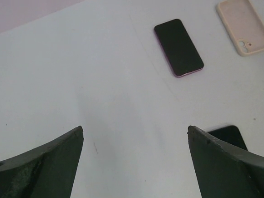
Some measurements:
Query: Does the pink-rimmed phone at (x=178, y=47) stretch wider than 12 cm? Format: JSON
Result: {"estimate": false}
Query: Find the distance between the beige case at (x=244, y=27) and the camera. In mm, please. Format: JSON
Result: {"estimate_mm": 413}
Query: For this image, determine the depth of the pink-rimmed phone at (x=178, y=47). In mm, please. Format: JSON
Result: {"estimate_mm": 410}
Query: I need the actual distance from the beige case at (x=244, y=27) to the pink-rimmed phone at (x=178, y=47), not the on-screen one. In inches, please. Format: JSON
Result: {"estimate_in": 6.5}
